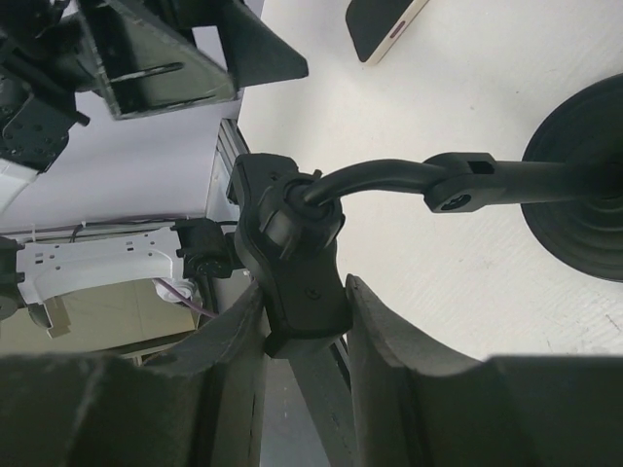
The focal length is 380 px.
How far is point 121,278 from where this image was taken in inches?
20.79

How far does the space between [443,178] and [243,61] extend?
0.794ft

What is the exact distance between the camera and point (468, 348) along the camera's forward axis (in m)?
0.313

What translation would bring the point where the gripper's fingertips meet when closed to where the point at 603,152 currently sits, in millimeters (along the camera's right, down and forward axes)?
(161, -65, 57)

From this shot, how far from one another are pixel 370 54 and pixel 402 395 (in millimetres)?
365

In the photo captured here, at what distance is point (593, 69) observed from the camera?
0.218m

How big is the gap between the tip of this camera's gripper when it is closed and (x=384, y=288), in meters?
0.263

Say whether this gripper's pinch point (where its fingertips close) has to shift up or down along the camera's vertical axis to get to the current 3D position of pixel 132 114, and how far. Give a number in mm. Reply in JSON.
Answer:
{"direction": "up", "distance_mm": 95}

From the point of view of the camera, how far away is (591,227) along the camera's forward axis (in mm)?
212

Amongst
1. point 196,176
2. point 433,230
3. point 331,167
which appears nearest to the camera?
point 433,230

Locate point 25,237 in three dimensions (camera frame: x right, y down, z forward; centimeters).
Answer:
(-60.8, -0.2, 79.7)

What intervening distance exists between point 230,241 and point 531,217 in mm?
451

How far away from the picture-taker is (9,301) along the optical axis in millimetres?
441

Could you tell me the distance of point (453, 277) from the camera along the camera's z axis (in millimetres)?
320

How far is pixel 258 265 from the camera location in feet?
0.394

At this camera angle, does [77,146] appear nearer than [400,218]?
No

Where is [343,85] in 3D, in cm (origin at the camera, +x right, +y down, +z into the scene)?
(3.4, -17.3, 42.5)

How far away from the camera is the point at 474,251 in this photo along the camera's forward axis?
0.299 meters

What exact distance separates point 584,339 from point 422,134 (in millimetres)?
197

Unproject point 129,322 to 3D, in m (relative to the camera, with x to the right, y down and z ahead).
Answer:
(-1.317, 0.604, 2.723)

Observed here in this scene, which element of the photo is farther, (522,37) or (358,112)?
(358,112)

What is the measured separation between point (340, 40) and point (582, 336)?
14.43 inches

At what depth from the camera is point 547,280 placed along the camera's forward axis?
0.253 meters

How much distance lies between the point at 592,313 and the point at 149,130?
754mm

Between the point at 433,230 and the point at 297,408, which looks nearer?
the point at 433,230

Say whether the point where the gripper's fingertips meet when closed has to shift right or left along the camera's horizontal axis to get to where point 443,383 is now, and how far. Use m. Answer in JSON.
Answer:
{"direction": "right", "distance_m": 0.016}

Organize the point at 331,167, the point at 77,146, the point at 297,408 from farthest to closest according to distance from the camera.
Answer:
1. the point at 77,146
2. the point at 297,408
3. the point at 331,167
